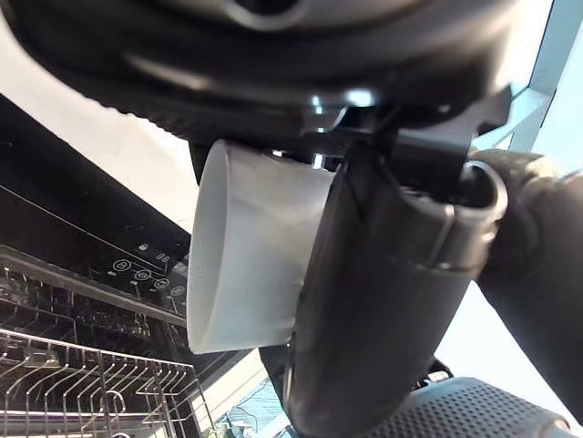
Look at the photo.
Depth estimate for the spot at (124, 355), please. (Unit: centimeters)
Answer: ~40.5 cm
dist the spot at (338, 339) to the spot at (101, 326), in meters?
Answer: ~0.418 m
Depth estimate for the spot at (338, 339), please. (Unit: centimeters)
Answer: ~6.5 cm
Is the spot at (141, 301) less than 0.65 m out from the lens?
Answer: yep
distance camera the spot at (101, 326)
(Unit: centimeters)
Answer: ~36.4 cm
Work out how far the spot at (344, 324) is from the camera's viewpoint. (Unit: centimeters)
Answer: ~6.3 cm
